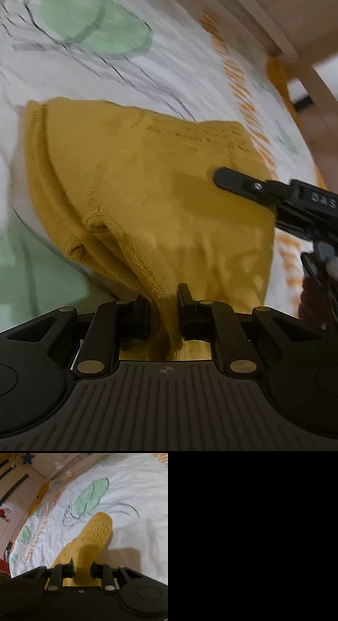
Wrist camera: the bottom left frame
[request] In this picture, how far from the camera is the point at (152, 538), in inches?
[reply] Looks like 5.5in.
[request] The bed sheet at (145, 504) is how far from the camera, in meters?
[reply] 0.181m, roughly.
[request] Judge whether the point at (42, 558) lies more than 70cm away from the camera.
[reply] No.
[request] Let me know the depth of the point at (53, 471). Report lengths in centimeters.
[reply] 99.5cm.
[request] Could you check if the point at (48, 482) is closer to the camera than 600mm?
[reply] No.
